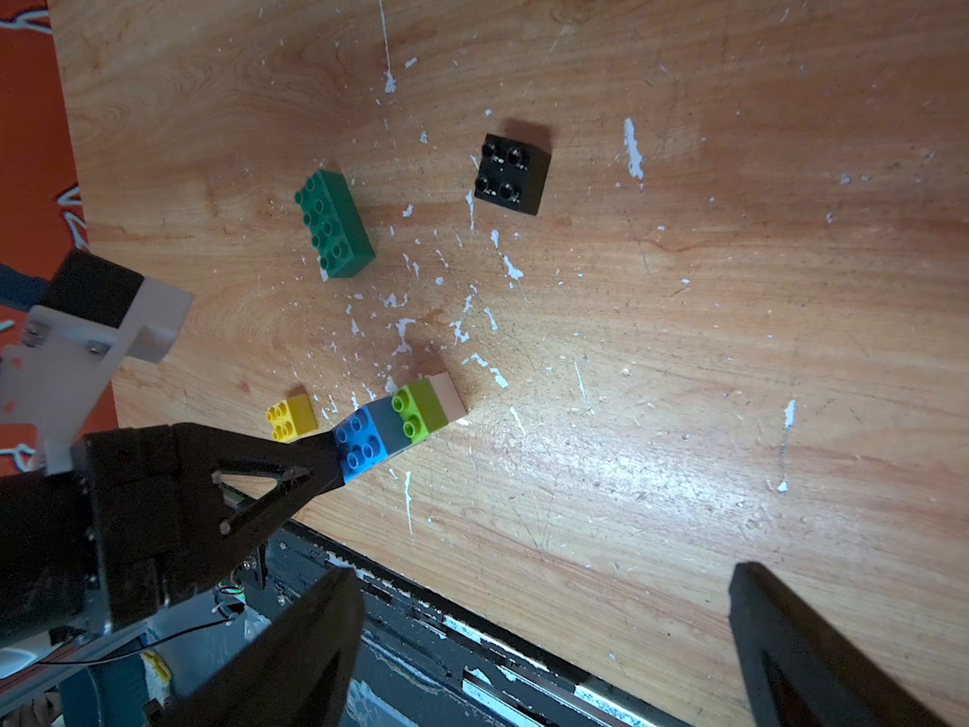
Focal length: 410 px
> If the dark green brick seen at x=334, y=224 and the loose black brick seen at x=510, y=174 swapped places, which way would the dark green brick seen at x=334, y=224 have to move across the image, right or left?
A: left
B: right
B
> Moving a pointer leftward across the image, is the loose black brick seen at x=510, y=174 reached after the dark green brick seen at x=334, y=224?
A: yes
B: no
B
